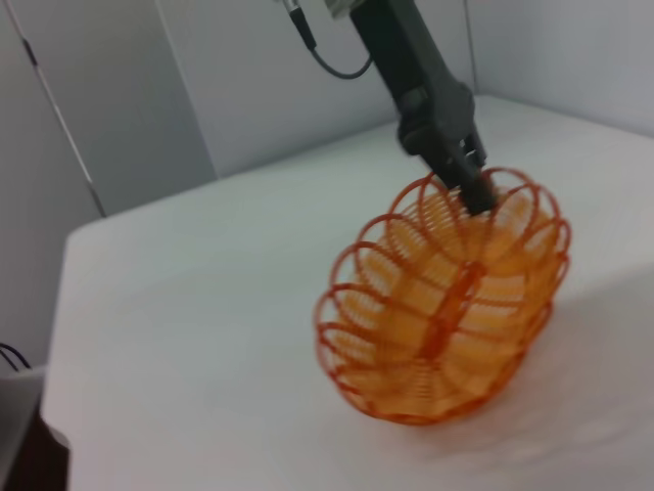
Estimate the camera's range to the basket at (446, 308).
0.390 m

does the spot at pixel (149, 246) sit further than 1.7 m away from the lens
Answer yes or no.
no

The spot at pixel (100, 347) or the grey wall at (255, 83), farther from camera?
the grey wall at (255, 83)

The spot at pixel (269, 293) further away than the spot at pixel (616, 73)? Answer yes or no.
no

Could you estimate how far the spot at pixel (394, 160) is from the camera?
0.738 m

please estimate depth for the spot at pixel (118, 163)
1.136 m

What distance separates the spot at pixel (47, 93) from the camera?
1.068 m

